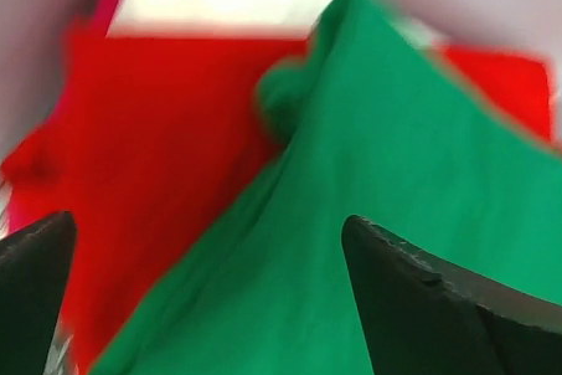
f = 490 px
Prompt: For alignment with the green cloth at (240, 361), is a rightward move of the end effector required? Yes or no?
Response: yes

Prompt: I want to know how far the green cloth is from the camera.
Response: about 17.2 centimeters

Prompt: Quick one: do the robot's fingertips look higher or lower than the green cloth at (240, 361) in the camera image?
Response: higher

